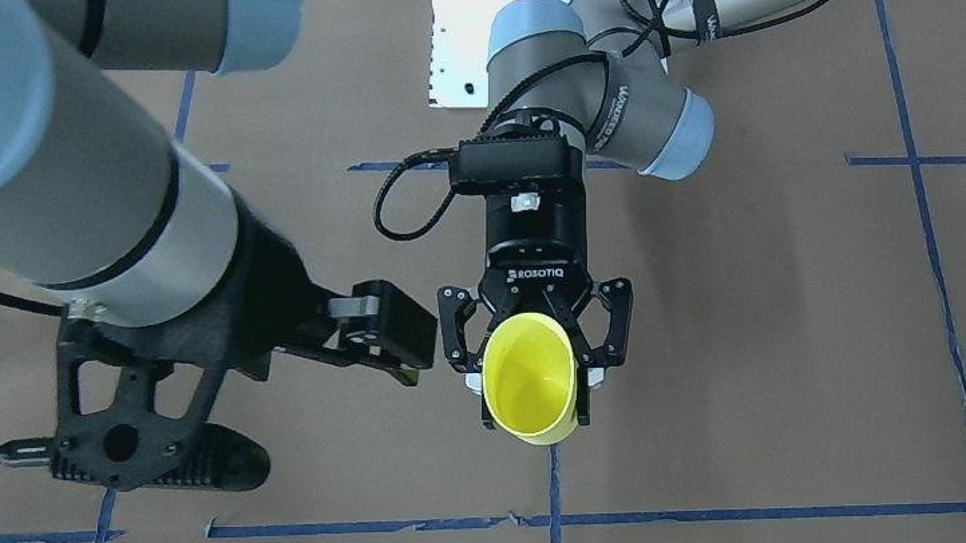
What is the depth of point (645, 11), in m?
0.809
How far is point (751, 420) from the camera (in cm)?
88.5
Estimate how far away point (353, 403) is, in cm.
87.5
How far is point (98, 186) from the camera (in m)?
0.292
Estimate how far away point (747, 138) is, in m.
1.021
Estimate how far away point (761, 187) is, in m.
1.004
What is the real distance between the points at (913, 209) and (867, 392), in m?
0.235
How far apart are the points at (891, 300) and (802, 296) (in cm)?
9.5
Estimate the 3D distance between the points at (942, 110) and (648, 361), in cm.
47.8
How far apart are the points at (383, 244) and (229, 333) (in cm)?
57.9
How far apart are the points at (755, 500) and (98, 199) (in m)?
0.645
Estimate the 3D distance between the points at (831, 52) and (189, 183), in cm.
91.1
